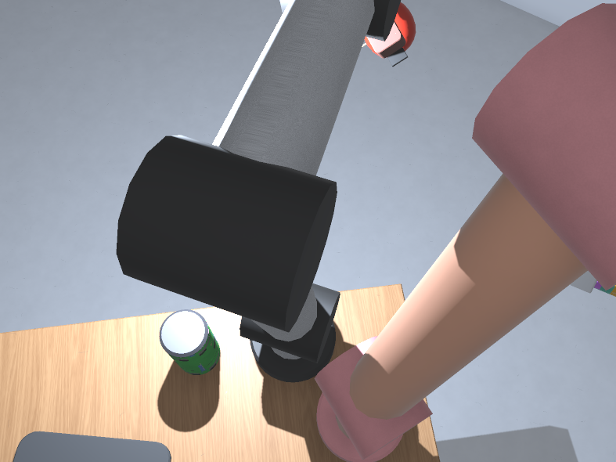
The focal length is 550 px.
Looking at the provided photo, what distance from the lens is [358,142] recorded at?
211.7 cm

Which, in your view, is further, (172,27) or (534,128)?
(172,27)

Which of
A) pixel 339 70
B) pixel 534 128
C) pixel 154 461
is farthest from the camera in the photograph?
pixel 154 461

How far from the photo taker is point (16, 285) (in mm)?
1859

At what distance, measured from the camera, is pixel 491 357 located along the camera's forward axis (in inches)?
69.03

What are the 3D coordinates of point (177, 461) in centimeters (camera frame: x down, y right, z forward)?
(32.6, -18.5, 78.4)

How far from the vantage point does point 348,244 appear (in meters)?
1.926

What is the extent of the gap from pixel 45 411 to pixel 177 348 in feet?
0.830

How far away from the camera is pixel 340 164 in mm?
2071

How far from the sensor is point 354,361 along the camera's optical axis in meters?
0.617

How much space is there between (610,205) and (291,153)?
0.189 m

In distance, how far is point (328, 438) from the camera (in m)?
0.765

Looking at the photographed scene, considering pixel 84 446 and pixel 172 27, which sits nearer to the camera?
pixel 84 446

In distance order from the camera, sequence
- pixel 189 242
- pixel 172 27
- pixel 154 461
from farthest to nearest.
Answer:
pixel 172 27 > pixel 154 461 > pixel 189 242

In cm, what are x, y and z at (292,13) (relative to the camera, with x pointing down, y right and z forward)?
(-17.8, -1.3, 45.4)

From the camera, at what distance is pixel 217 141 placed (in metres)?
0.370

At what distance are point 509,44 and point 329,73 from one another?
7.220ft

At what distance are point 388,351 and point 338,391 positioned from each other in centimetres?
15.0

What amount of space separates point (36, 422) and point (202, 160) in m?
0.667

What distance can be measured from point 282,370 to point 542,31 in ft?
7.075

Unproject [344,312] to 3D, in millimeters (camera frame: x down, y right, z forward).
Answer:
(129, 59, 881)

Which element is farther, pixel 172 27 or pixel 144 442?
pixel 172 27

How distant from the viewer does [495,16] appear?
2411 mm
